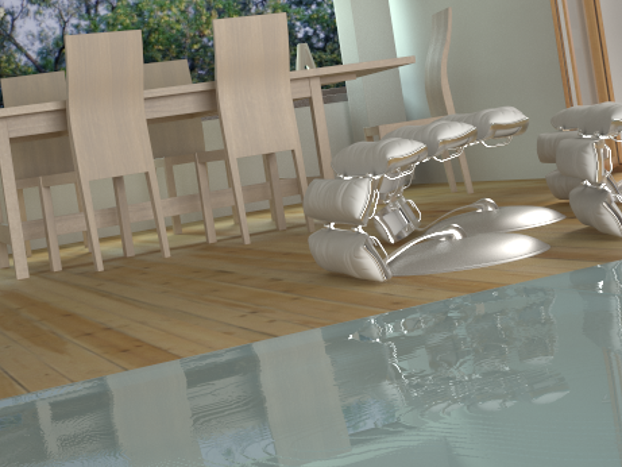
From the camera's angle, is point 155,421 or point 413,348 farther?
point 413,348

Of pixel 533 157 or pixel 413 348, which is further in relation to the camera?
pixel 533 157

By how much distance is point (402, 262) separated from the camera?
11.5 feet

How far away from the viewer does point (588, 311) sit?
8.03 ft

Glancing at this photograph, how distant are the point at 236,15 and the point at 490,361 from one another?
6520 mm

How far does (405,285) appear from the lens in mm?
3257

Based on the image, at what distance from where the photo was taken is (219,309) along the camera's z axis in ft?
11.0

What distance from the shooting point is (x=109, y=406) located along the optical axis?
2.26 meters

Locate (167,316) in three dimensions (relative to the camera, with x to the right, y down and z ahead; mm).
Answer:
(-396, 228, 3387)

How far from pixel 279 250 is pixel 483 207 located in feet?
2.91

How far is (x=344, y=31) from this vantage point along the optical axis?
791 cm

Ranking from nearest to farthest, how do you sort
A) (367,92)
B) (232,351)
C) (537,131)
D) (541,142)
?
(232,351)
(541,142)
(537,131)
(367,92)

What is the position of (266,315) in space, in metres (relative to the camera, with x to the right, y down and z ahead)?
(-0.11, 0.21, 3.11)

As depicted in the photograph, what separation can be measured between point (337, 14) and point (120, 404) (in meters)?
5.99

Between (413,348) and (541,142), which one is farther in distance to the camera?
(541,142)

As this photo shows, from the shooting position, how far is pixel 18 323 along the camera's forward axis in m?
3.78

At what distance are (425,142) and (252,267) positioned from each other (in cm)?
113

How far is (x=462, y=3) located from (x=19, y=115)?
3063 mm

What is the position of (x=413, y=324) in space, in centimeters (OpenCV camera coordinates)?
(22, 20, 262)

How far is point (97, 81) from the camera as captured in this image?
5.20 m

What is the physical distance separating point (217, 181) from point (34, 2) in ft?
5.53

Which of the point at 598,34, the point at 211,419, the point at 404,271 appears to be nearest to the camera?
the point at 211,419

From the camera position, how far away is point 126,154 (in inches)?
209
